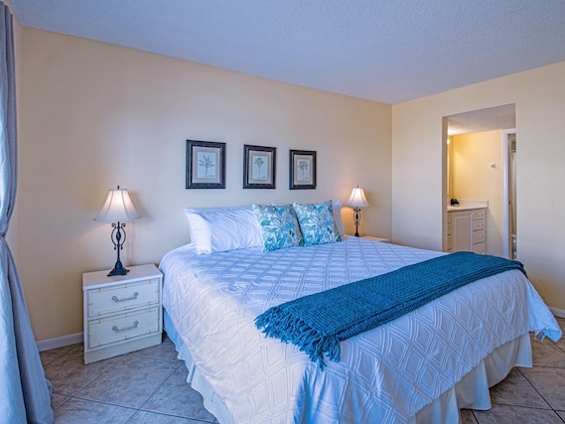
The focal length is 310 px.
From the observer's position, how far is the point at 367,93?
3936 mm

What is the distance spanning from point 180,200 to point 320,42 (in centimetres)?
181

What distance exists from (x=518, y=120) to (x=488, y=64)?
2.41 ft

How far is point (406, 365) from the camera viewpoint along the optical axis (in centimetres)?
124

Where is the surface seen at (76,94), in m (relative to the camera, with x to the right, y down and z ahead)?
(-1.61, -0.92, 2.47)

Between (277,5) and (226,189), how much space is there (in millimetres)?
1672

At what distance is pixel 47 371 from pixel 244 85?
113 inches

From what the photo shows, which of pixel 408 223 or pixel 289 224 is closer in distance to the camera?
pixel 289 224

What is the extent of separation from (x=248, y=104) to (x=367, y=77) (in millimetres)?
1303

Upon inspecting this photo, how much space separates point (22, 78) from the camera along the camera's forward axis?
2.28 meters

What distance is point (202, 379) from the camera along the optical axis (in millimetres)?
1777

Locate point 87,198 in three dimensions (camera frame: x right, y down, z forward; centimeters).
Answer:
(-156, -11, 253)

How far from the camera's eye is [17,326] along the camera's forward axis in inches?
60.6

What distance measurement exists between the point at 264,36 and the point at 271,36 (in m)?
0.05

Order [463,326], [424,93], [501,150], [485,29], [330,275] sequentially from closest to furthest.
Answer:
[463,326] < [330,275] < [485,29] < [424,93] < [501,150]

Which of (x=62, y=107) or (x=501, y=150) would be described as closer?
(x=62, y=107)

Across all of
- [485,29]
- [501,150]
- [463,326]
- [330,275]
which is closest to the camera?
[463,326]

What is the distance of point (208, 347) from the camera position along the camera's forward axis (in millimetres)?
1609

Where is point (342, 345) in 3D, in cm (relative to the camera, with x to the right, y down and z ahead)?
(21, 48, 113)

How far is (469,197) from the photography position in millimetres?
5551

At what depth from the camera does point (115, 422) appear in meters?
1.67

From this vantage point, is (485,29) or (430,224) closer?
(485,29)

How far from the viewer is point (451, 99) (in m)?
3.81
